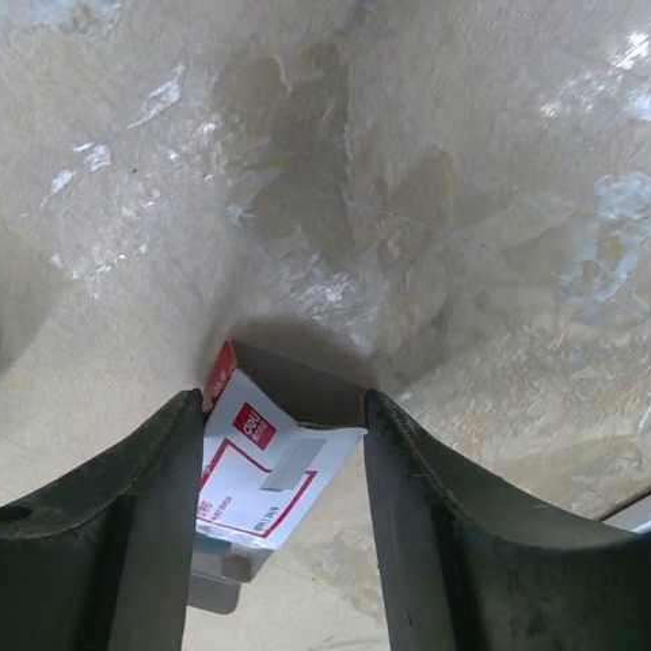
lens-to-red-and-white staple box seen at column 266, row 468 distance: 14.9 centimeters
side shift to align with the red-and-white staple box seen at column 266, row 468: 0.4 centimeters left
